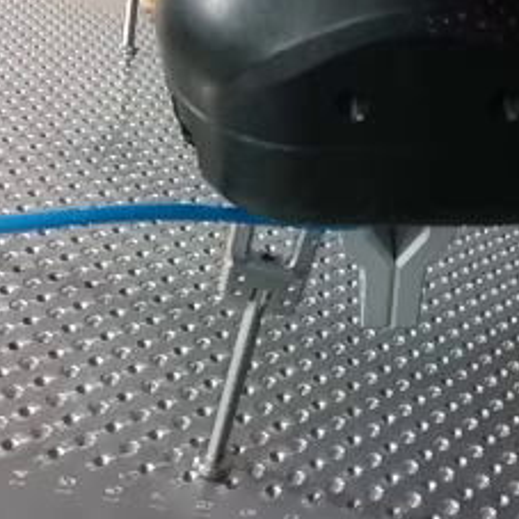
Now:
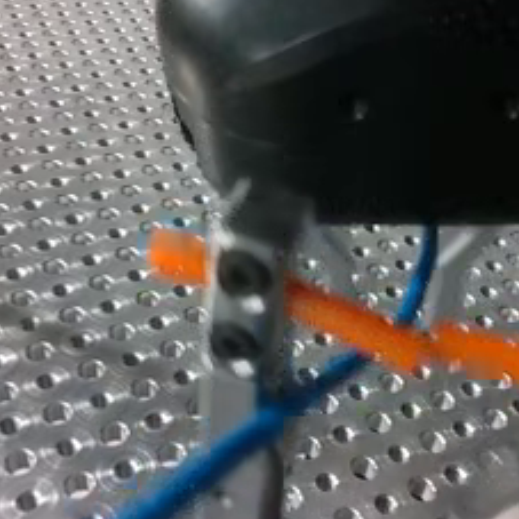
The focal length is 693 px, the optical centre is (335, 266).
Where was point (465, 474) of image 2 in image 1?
[296, 328]
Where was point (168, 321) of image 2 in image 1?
[106, 264]
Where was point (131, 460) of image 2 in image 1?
[108, 333]
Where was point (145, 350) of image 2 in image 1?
[97, 280]
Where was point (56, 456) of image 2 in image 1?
[64, 333]
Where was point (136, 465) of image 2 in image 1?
[112, 335]
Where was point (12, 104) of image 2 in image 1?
out of view
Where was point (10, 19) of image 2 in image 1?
out of view
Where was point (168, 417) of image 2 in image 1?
[123, 312]
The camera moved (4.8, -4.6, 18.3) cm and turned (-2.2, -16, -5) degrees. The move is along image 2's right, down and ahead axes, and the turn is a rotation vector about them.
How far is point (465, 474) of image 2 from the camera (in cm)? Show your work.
Same point in image 1: (296, 328)
Lens distortion: small
Without the rotation = (296, 328) rotated by (2.2, 16, 5) degrees = (488, 307)
Shift in y = 307 - 474 = -167 px
Pixels from centre = 307 - 266 = 41 px
Depth = (focal length * move down - pixels from centre * move ahead) / shift = (693 * (-4.6) - 41 * 18.3) / (-167) = (-3187.8 - 750.3) / (-167) = -3938.1 / (-167) = 23.6 cm
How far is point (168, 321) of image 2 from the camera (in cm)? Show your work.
Same point in image 1: (106, 264)
Lens distortion: small
Without the rotation = (106, 264) rotated by (2.2, 16, 5) degrees = (309, 227)
Shift in x = 309 - 168 = 141 px
Pixels from centre = 309 - 335 = -26 px
Depth = (focal length * move right - pixels from centre * move ahead) / shift = (693 * 4.8 - (-26) * 18.3) / 141 = (3326.4 - (-475.8)) / 141 = 3802.2 / 141 = 27.0 cm
